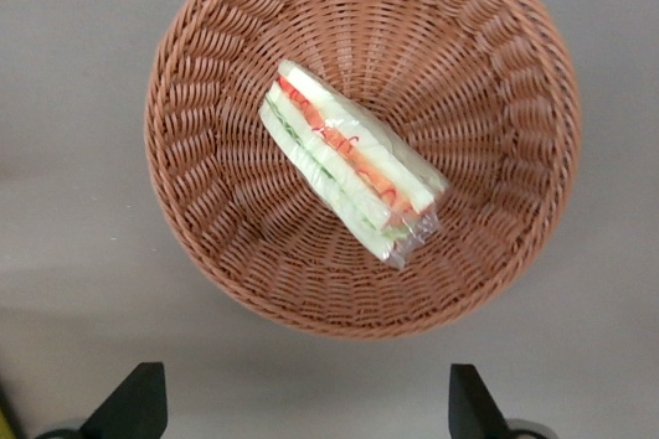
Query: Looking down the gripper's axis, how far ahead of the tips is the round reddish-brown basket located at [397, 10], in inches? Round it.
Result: 8 in along the approach axis.
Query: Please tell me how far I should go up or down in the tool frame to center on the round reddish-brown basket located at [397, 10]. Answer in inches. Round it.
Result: It's 6 in up.
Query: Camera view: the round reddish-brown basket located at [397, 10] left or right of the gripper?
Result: Right, I think.
